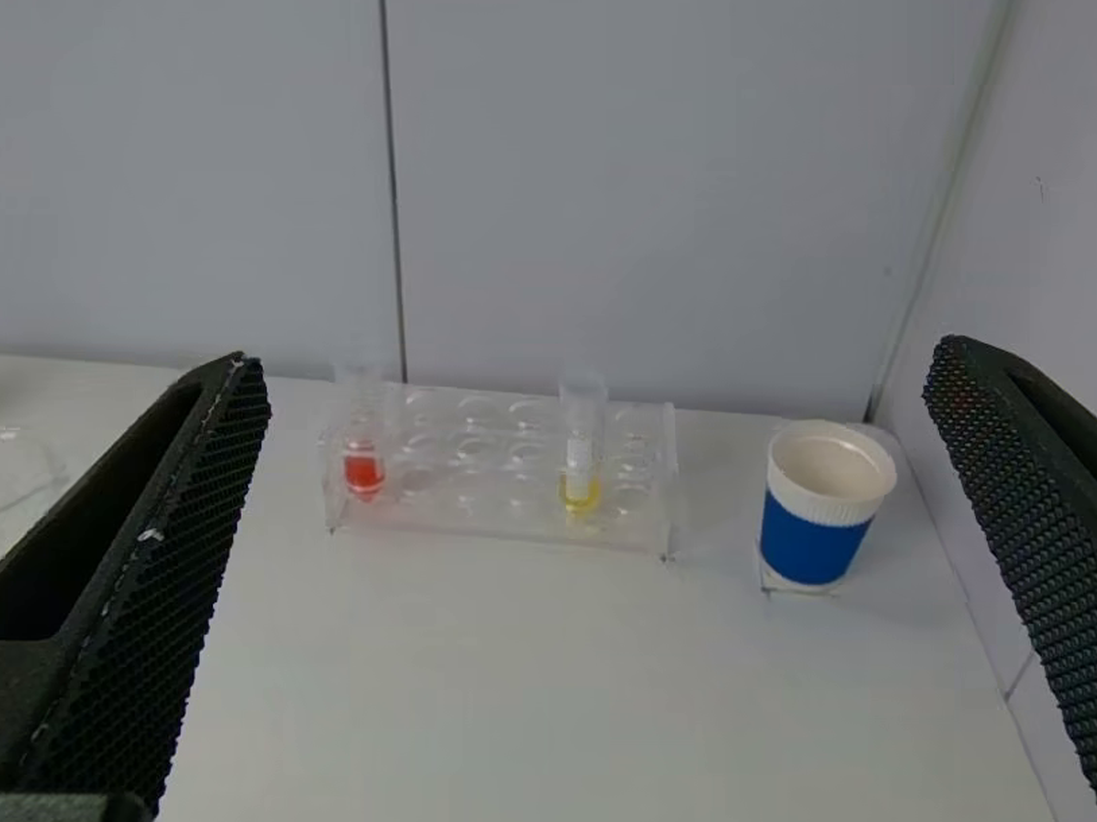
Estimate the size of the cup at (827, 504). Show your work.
Actual size ≈ 10.8 cm
Opposite edges: (818, 591), (836, 423)
Size in pixels = √((836 − 818)² + (591 − 423)²) = 169 px
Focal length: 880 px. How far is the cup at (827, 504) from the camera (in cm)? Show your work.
Distance from the camera = focal length × actual size ÷ size in pixels = 880 × 10.8 ÷ 169 = 56.2 cm
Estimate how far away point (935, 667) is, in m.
0.529
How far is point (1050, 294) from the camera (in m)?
0.500
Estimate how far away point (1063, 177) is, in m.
0.492
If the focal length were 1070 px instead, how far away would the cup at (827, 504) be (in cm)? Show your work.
Distance from the camera = focal length × actual size ÷ size in pixels = 1070 × 10.8 ÷ 169 = 68.4 cm
